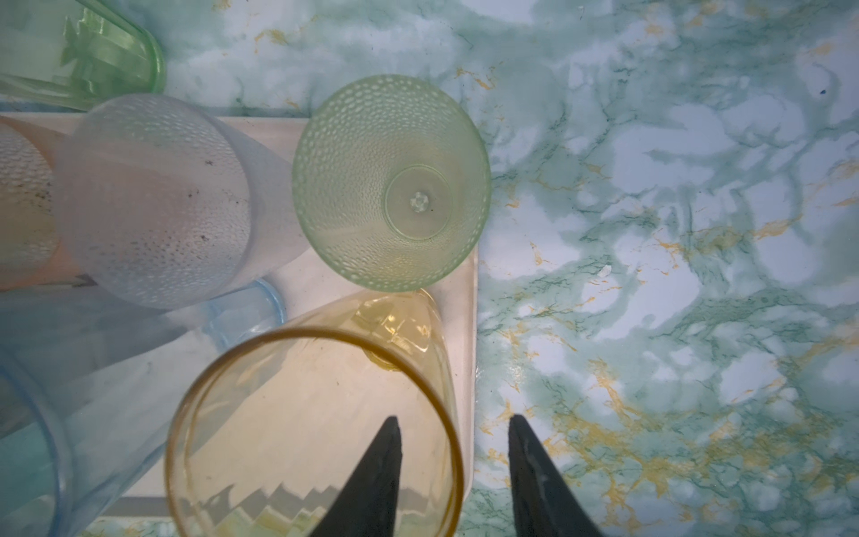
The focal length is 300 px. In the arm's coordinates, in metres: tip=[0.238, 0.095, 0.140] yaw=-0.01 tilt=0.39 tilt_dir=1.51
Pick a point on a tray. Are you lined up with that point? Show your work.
Tray: pixel (462, 348)
Where the gripper would land: (450, 431)
Error right in the picture ≈ 0.011 m
Error up in the picture ≈ -0.021 m, ignoring height (the point only appears above the landing spot because of the viewpoint)
Picture right, in the arm's axes = (cos(yaw), sin(yaw)) = (cos(-0.01), sin(-0.01)) = (1.000, -0.010)
Picture up, in the arm's axes = (-sin(yaw), cos(yaw)) = (0.010, 1.000)
Move = error right × picture right + error up × picture up = 0.011 × (1.000, -0.010) + (-0.021) × (0.010, 1.000) = (0.011, -0.021) m
New position = tip + move = (0.238, 0.095) + (0.011, -0.021) = (0.249, 0.074) m
Length of the move = √(0.011² + (-0.021)²) = 0.024 m
Lined up (within 0.02 m)? 0.024 ≥ 0.02, so no
